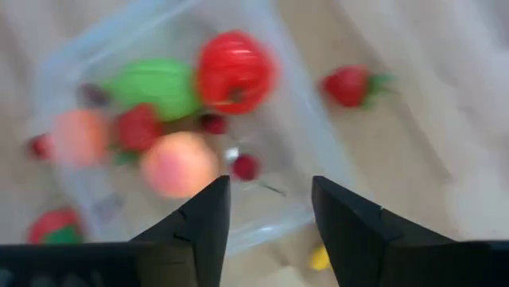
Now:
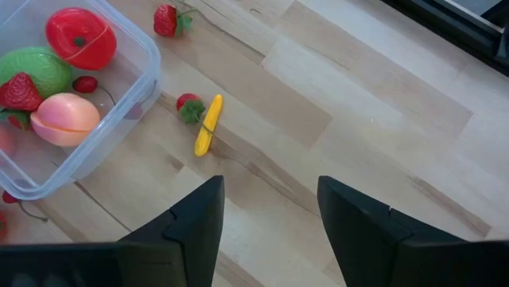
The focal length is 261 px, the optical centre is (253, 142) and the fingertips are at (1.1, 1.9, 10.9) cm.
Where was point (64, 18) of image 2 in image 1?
[226, 60]
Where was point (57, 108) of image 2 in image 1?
[176, 161]
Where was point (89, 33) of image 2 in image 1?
[247, 82]
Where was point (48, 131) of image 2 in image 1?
[157, 180]
